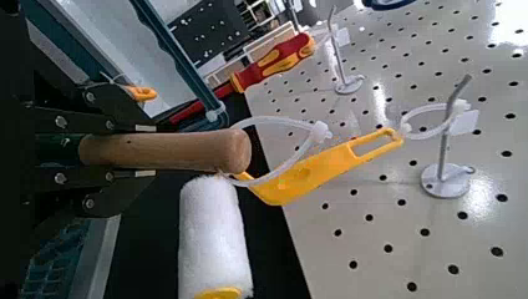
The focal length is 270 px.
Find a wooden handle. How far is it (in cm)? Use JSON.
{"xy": [208, 151], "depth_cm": 10.4}
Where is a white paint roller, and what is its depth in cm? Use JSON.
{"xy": [213, 261], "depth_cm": 15.1}
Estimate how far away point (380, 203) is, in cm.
22.9
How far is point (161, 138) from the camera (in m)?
0.111
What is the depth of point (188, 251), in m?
0.159
